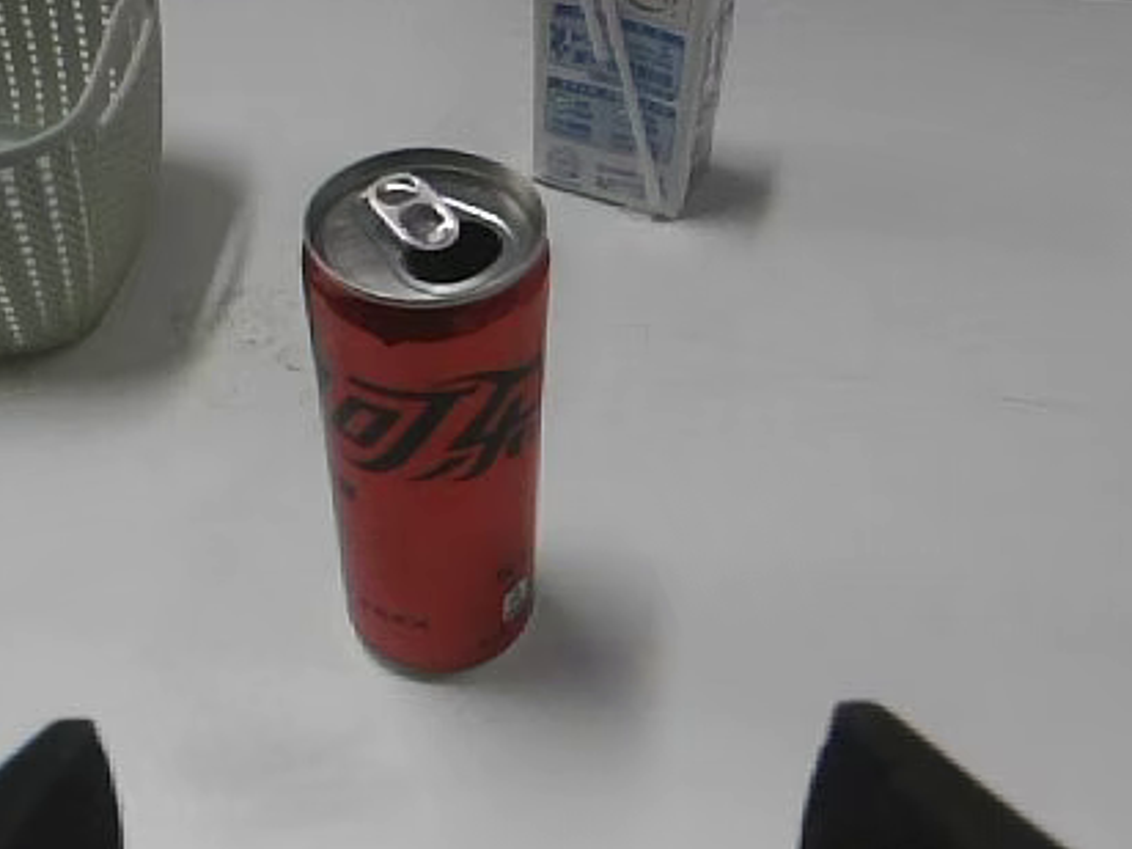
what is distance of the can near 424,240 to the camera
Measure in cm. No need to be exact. about 29 centimeters
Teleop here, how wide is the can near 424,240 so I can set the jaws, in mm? about 50 millimeters
